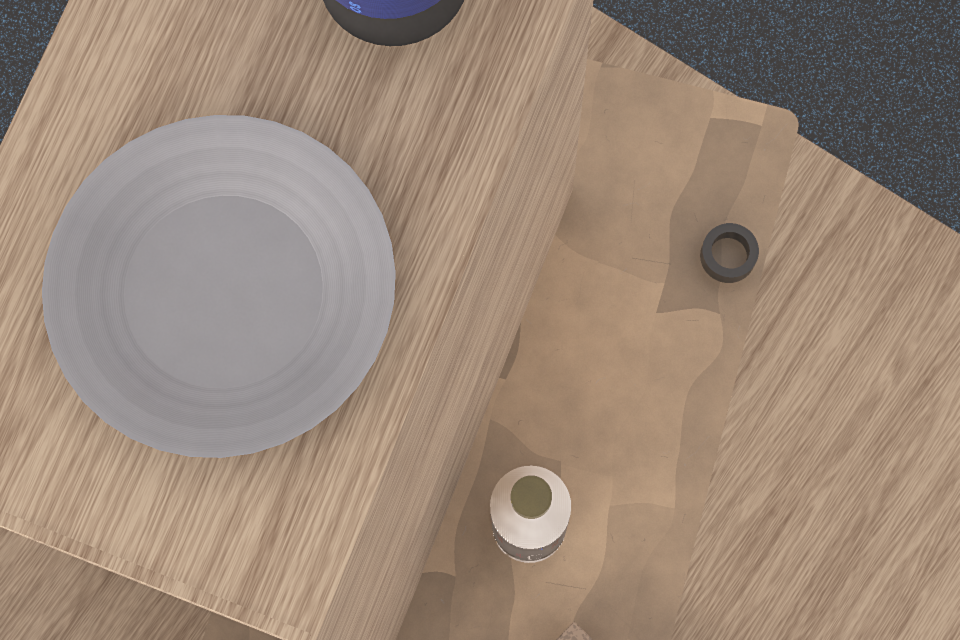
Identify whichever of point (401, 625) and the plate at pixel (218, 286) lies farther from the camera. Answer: The farther one is point (401, 625).
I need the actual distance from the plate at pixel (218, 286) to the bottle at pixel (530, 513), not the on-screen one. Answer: It's about 0.37 meters.
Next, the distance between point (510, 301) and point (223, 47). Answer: That's roughly 0.38 meters.
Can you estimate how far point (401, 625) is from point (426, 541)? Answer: Straight line: 0.10 meters.
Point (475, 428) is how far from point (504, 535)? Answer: That's roughly 0.14 meters.
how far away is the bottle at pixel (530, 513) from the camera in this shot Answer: It's roughly 1.26 meters from the lens.
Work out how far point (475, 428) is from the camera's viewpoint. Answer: Somewhere near 1.42 meters.
